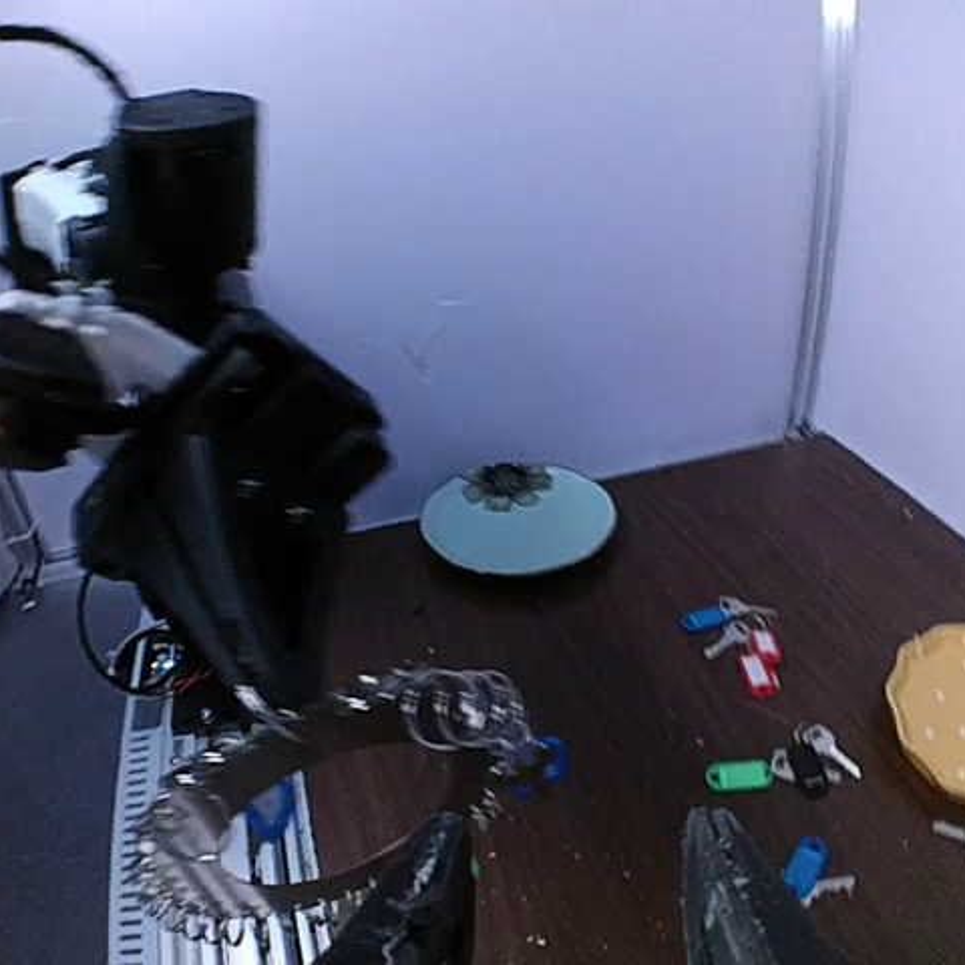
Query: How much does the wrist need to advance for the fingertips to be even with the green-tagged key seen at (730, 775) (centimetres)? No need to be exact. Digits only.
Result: 26
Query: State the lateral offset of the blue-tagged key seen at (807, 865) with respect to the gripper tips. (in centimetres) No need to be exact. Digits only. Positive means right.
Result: +15
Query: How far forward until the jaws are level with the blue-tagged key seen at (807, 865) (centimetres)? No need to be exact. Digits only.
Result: 18
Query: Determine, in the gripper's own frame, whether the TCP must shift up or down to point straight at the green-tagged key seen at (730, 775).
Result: down
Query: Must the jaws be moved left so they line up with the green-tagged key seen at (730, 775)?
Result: no
